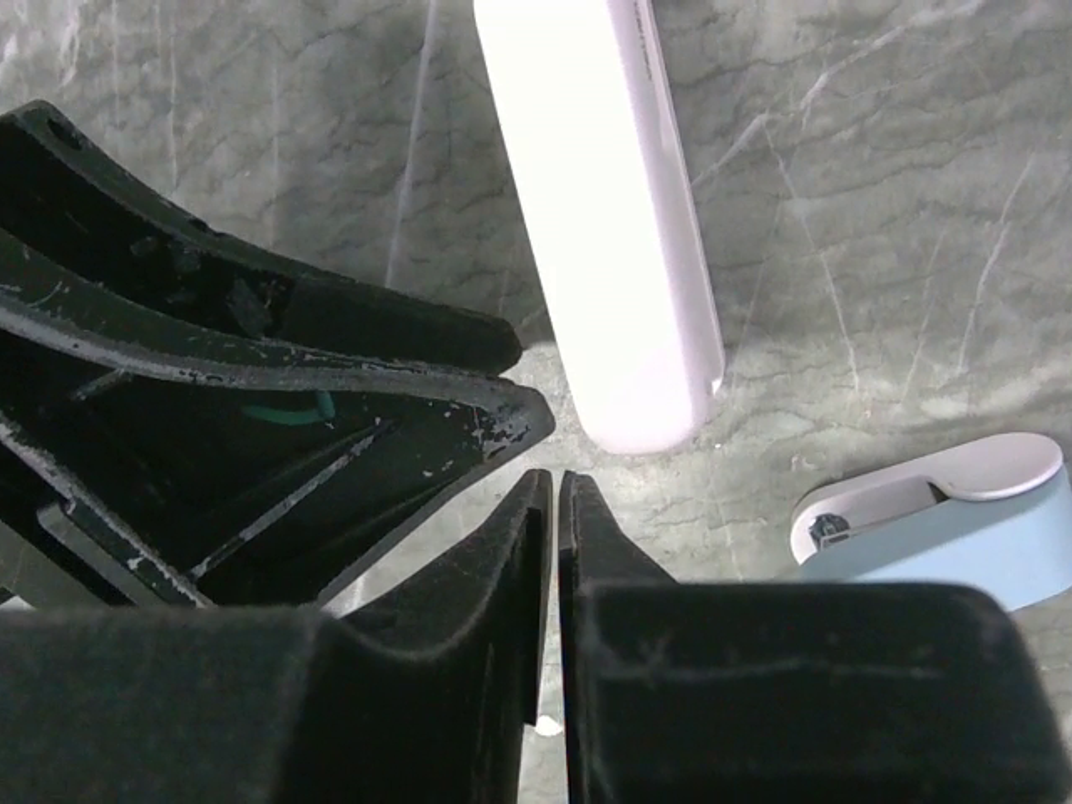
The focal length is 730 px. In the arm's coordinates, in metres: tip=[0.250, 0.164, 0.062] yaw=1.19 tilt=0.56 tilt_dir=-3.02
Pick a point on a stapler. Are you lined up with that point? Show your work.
Stapler: at (960, 518)
Spot straight below the gripper: (626, 393)
Offset right in the picture ≈ 0.081 m
Offset up in the picture ≈ -0.009 m
Picture right, in the arm's axes = (cos(yaw), sin(yaw)) = (cos(1.19), sin(1.19)) = (0.372, 0.928)
Picture up, in the arm's axes = (-sin(yaw), cos(yaw)) = (-0.928, 0.372)
Move = offset right × picture right + offset up × picture up = 0.081 × (0.372, 0.928) + (-0.009) × (-0.928, 0.372) = (0.038, 0.072) m
Goal = tip + move = (0.250, 0.164) + (0.038, 0.072) = (0.288, 0.236) m
Length of the move = √(0.038² + 0.072²) = 0.081 m
Lined up (within 0.02 m)? 0.081 ≥ 0.02, so no
